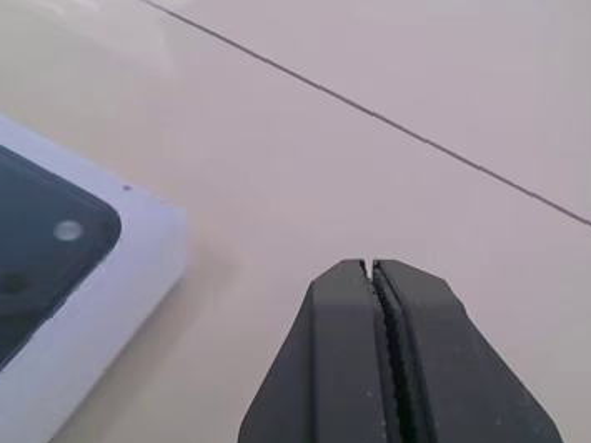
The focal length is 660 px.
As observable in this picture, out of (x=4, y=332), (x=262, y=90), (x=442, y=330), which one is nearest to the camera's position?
(x=442, y=330)

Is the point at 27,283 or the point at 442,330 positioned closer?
the point at 442,330

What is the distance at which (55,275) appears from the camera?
0.156 metres

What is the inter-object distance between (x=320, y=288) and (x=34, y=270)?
0.325ft

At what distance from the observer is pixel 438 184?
0.821 feet

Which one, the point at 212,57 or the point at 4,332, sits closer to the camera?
the point at 4,332

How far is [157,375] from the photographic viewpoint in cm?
18.1

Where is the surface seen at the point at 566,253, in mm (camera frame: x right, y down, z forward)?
(98, 12, 235)

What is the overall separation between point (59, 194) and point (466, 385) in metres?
0.134

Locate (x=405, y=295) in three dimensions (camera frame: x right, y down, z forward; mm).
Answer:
(13, 9, 79)

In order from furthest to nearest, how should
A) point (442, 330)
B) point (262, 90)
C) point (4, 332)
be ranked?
point (262, 90) → point (4, 332) → point (442, 330)

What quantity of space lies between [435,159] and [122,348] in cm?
14.2

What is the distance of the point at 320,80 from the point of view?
0.932ft

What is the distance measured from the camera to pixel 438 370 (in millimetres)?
67

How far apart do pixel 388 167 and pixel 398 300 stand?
179mm

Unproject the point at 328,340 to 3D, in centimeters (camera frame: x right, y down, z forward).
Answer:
(0.4, 1.3, 7.1)

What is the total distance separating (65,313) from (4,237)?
27 millimetres

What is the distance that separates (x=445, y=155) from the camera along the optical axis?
0.262 meters

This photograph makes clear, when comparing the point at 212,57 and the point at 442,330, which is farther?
the point at 212,57

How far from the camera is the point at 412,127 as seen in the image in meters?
0.271

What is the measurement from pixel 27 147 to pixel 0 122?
1.3 cm

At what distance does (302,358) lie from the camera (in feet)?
0.233

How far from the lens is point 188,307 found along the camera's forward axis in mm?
195
